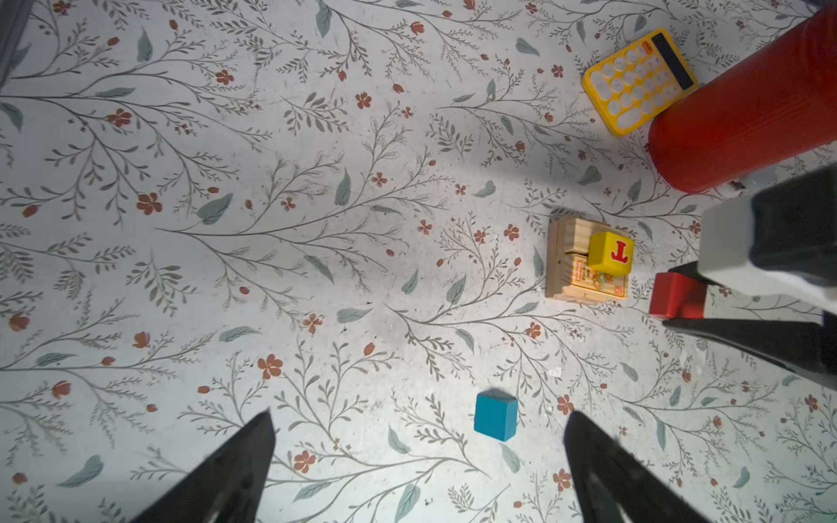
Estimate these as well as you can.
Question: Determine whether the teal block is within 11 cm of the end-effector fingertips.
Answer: no

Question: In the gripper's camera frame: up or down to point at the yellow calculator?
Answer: up

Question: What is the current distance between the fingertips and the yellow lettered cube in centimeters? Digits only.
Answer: 23.6

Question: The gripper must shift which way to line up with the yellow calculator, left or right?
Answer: right

